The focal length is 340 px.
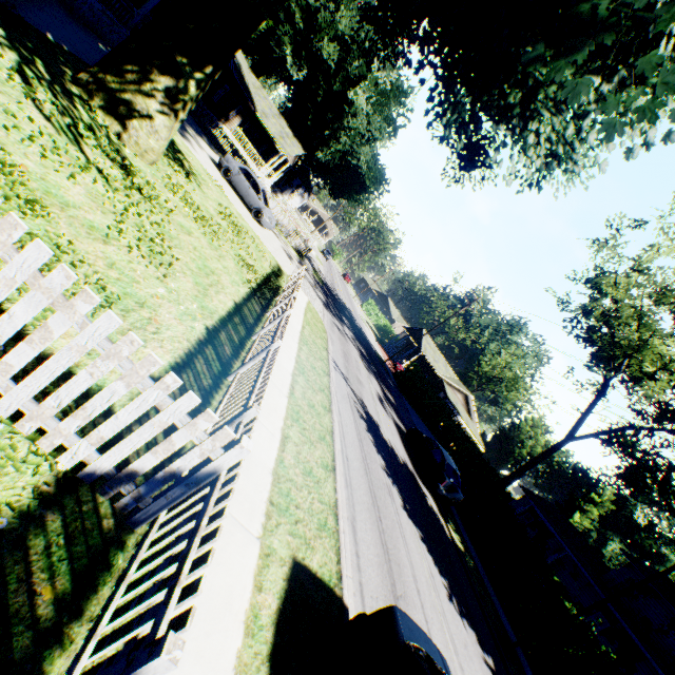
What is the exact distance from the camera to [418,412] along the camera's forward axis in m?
36.8

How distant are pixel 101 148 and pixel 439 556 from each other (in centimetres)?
1556

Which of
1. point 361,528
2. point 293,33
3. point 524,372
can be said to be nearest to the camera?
point 361,528

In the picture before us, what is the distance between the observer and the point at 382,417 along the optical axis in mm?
17891

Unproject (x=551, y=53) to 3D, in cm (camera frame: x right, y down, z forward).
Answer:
(548, -729, 866)

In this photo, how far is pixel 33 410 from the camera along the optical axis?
291 centimetres

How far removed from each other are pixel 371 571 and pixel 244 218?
17245 mm

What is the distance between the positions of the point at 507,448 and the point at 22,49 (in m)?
86.6

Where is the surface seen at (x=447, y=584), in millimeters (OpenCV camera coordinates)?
(3424, 7683, 10484)

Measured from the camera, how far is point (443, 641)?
7797 mm

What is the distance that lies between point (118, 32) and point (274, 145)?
35695 millimetres

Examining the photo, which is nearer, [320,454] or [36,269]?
[36,269]

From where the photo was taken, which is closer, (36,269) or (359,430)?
(36,269)

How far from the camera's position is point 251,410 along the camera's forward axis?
4.12m

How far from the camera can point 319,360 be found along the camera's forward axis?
43.8ft

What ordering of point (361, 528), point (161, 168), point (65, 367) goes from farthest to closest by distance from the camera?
point (161, 168) > point (361, 528) > point (65, 367)

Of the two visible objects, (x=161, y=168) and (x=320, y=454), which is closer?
(x=320, y=454)

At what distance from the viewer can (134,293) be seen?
5758mm

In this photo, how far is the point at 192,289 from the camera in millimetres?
7766

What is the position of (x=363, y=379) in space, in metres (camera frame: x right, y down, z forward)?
(1.53, 2.46, 19.95)

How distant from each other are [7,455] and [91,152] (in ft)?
24.8

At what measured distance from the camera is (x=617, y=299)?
2277 cm

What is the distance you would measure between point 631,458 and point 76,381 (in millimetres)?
29583
